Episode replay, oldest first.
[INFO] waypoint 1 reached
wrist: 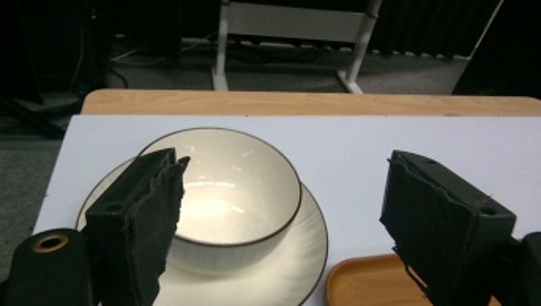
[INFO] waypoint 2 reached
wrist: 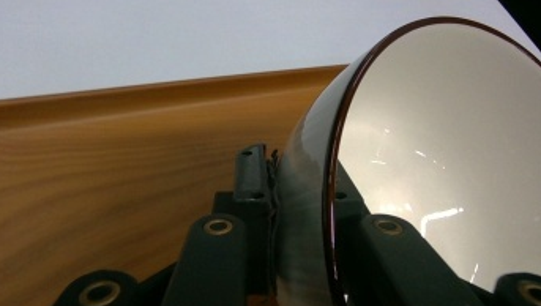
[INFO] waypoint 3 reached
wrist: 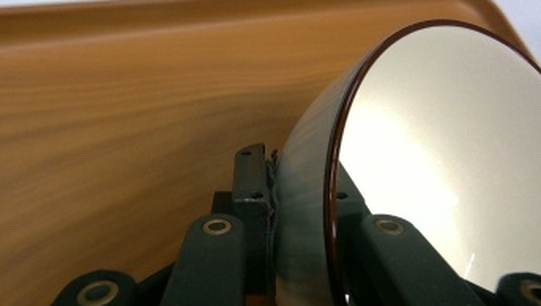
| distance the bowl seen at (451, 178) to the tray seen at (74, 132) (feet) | 0.5 |
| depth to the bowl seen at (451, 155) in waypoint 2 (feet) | 0.5 |
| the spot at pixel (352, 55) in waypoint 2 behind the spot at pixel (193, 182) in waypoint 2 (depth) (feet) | 0.4 |
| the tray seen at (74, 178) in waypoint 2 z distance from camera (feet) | 0.5 |
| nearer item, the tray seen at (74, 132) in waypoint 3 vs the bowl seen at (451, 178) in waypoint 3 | tray |
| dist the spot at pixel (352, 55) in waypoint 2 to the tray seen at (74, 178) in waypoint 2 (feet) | 0.7 |
